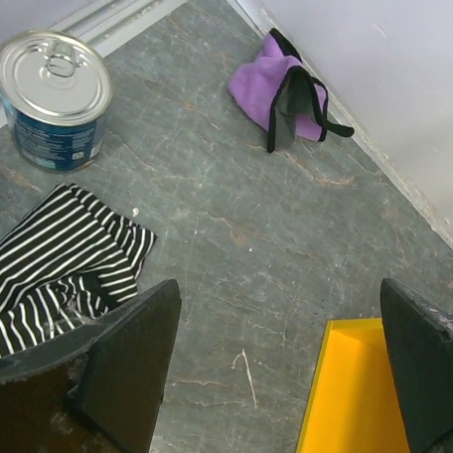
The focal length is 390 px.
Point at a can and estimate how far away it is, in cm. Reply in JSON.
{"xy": [54, 79], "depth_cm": 31.7}
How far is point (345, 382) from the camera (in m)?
0.50
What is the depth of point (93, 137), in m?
0.36
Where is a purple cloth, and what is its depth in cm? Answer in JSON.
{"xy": [274, 89], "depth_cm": 47.8}
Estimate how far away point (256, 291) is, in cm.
48.4
